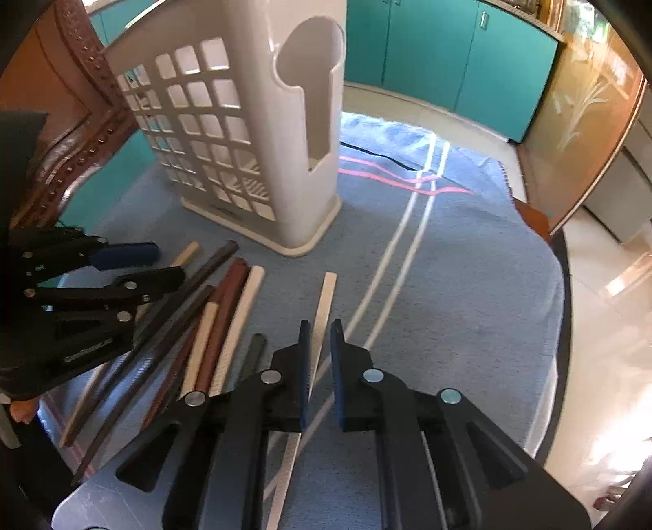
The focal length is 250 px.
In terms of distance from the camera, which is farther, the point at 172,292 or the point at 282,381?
the point at 172,292

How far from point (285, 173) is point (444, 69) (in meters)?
1.363

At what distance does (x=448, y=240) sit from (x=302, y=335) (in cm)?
11.6

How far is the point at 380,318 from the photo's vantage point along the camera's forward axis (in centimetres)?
13.8

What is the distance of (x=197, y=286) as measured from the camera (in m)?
0.152

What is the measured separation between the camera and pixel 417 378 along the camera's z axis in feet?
0.392

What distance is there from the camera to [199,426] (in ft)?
0.179

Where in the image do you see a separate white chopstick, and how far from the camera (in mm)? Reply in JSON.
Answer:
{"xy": [324, 302], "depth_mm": 142}

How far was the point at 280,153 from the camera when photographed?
0.097m

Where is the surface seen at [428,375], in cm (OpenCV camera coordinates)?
(5.8, 6.0, 12.0)

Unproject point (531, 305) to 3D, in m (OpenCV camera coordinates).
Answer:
(0.140, 0.026, 0.122)

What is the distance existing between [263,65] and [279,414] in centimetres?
11.0

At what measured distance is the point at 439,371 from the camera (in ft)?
0.393

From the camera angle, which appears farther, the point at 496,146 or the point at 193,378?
the point at 496,146

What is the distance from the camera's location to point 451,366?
0.393ft

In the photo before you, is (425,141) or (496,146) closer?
(425,141)

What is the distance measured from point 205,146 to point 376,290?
127 millimetres

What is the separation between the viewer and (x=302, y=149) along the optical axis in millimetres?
105

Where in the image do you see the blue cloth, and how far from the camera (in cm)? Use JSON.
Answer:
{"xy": [469, 294], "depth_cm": 13.6}
